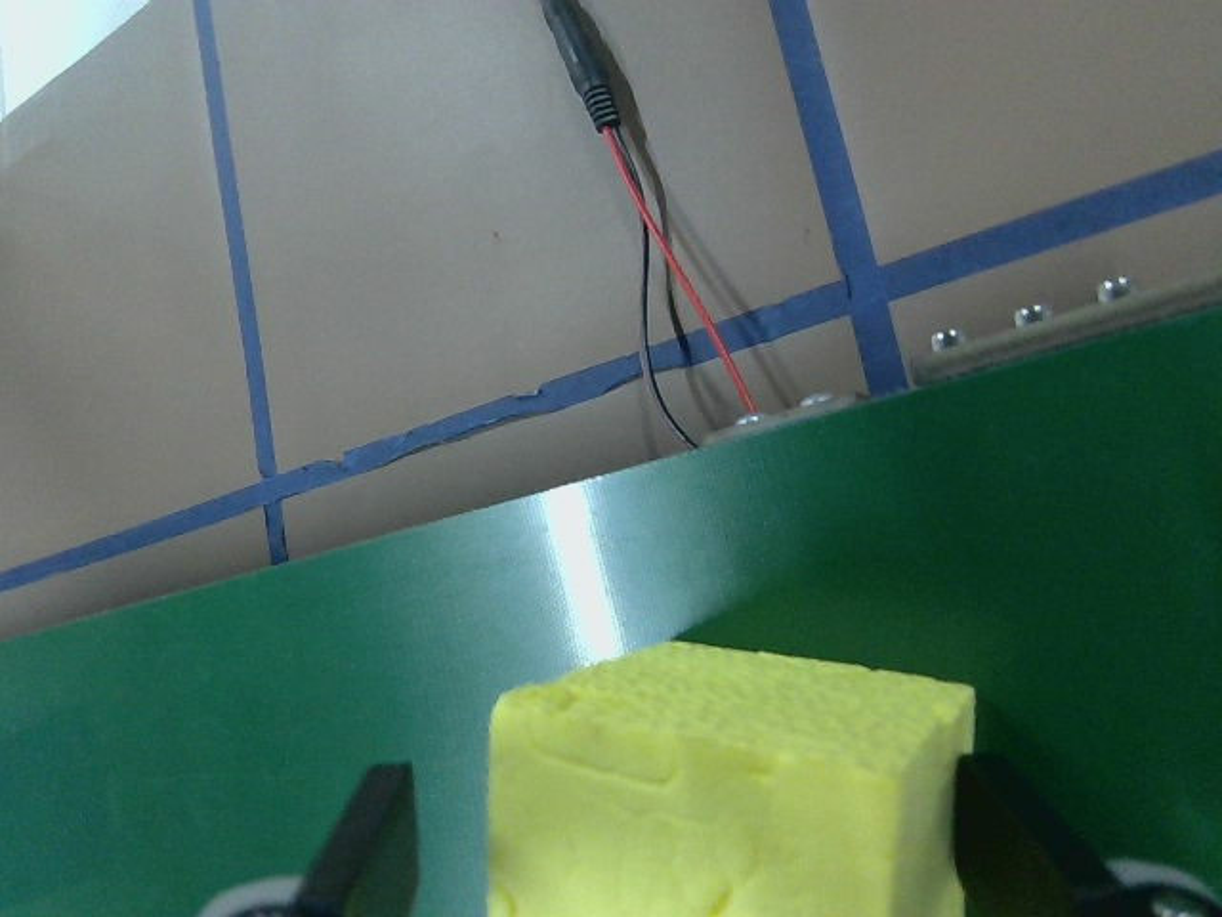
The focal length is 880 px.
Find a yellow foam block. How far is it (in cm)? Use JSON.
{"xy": [680, 778], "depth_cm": 12.3}
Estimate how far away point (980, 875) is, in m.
0.135
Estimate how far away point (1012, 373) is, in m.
0.154
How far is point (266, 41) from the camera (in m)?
0.358
